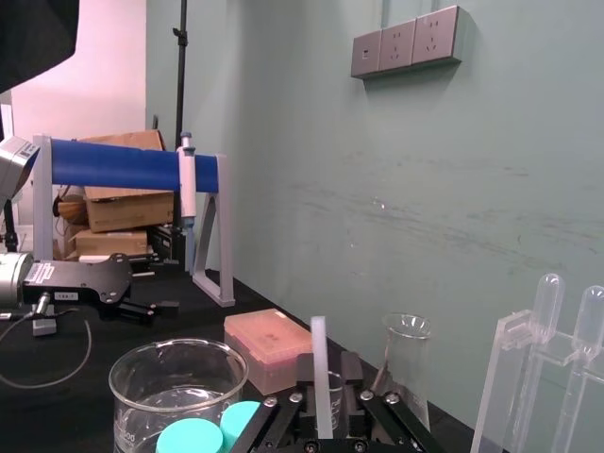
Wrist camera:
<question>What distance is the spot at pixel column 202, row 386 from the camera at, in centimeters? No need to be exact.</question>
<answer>31 centimeters</answer>
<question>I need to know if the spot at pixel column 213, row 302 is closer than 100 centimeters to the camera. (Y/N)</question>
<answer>Y</answer>
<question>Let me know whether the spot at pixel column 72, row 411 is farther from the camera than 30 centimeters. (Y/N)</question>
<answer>Y</answer>
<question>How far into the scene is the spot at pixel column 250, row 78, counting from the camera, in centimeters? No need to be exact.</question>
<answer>132 centimeters</answer>
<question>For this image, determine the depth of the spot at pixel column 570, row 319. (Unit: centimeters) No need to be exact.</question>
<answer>56 centimeters</answer>
